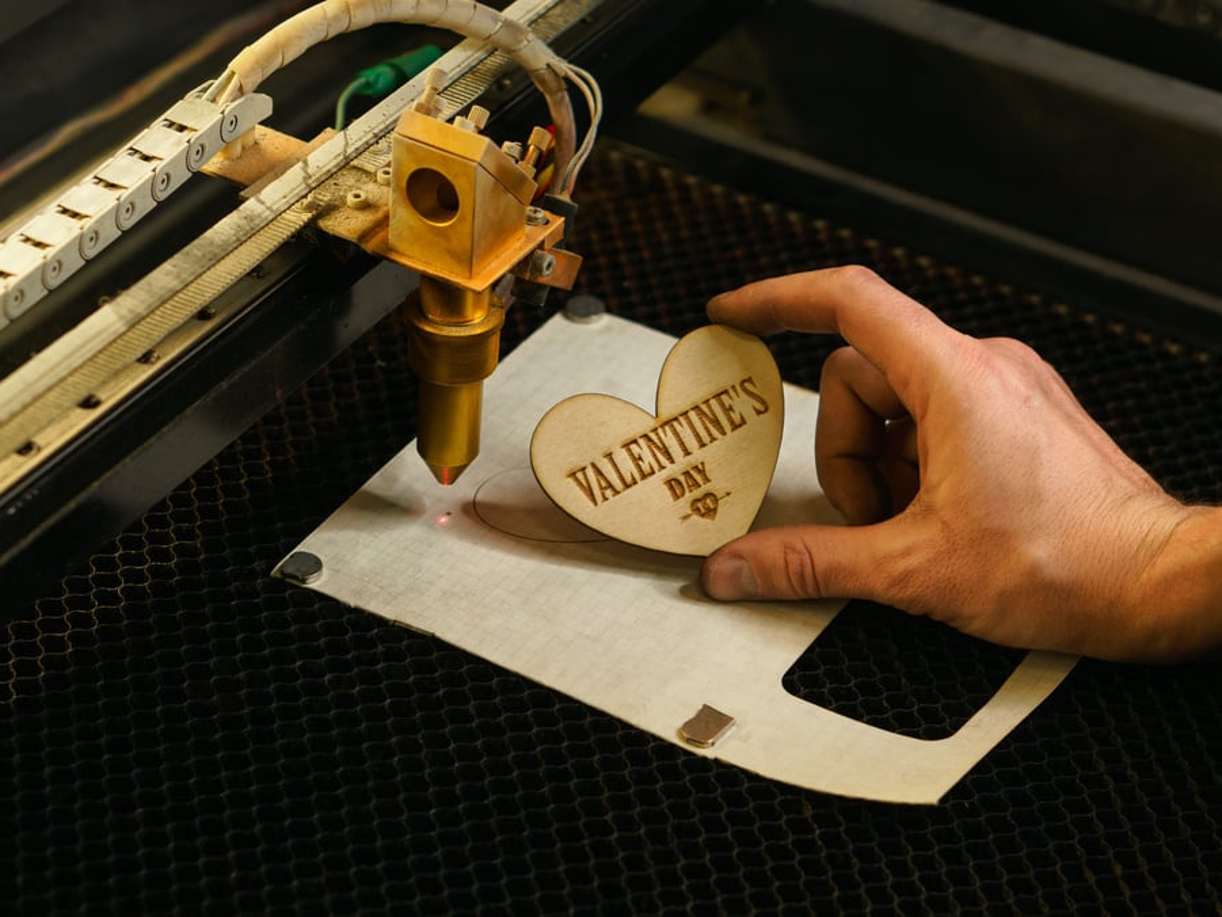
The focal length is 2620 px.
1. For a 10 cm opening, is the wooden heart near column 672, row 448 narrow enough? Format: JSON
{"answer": true}
